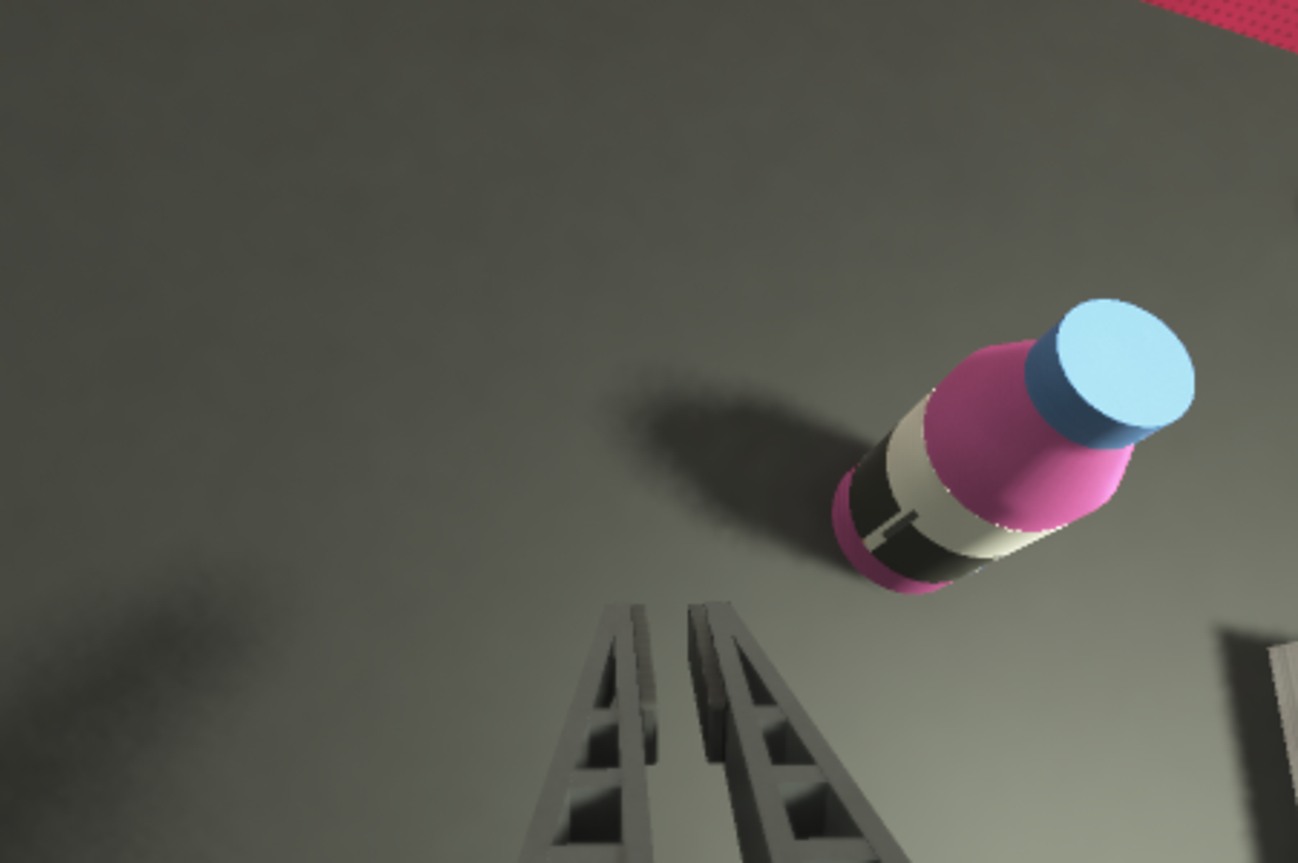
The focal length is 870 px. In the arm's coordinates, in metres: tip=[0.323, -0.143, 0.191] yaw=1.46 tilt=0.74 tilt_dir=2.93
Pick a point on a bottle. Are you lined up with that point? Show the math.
Bottle: pixel (1011, 447)
Spot straight below the gripper: (582, 721)
Error right in the picture ≈ 0.089 m
Error up in the picture ≈ 0.050 m
Picture right, in the arm's axes = (cos(yaw), sin(yaw)) = (cos(1.46), sin(1.46)) = (0.111, 0.994)
Picture up, in the arm's axes = (-sin(yaw), cos(yaw)) = (-0.994, 0.111)
Move = error right * picture right + error up * picture up = 0.089 * (0.111, 0.994) + 0.050 * (-0.994, 0.111) = (-0.040, 0.094) m
Target = tip + move = (0.323, -0.143) + (-0.040, 0.094) = (0.283, -0.049) m
Length of the move = sqrt((-0.040)^2 + 0.094^2) = 0.102 m
Lined up (within 0.02 m)? 0.102 >= 0.02, so no
